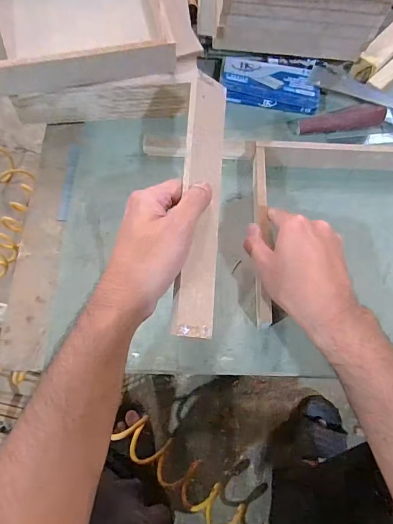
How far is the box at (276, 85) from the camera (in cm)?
45.1
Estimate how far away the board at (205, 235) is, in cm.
28.9
